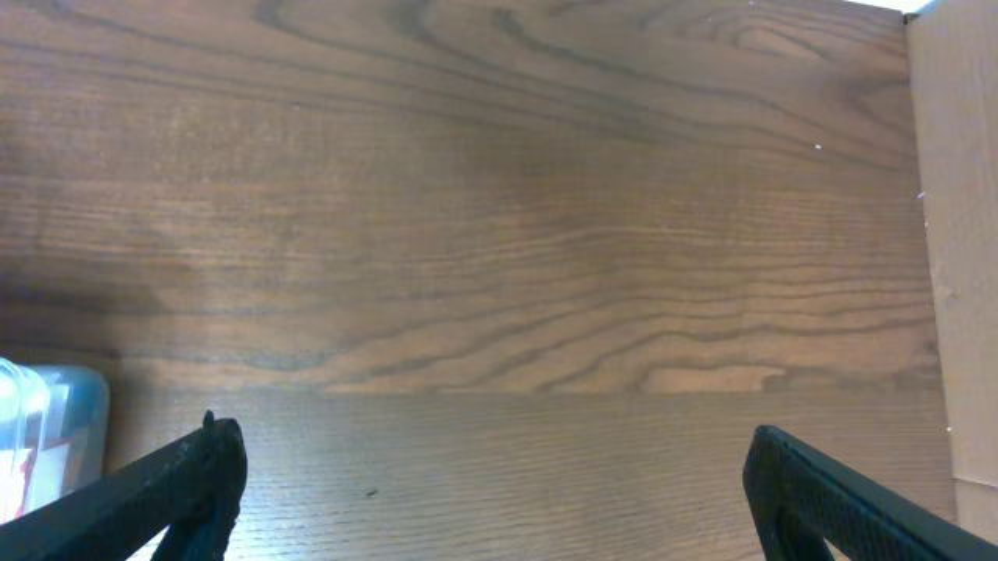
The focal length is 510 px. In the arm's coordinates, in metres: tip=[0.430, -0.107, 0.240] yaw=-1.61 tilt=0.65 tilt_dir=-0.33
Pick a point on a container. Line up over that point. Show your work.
Container: pixel (53, 396)
Spot straight below the gripper: (415, 399)
Offset right in the picture ≈ -0.177 m
Offset up in the picture ≈ 0.005 m
Picture right, in the arm's axes = (cos(yaw), sin(yaw)) = (cos(-1.61), sin(-1.61)) = (-0.039, -0.999)
Picture up, in the arm's axes = (-sin(yaw), cos(yaw)) = (0.999, -0.039)
Move = offset right × picture right + offset up × picture up = -0.177 × (-0.039, -0.999) + 0.005 × (0.999, -0.039) = (0.012, 0.177) m
Target = tip + move = (0.430, -0.107) + (0.012, 0.177) = (0.442, 0.070) m
Length of the move = √(0.012² + 0.177²) = 0.177 m
Lined up already (within 0.02 m)? 0.177 ≥ 0.02, so no
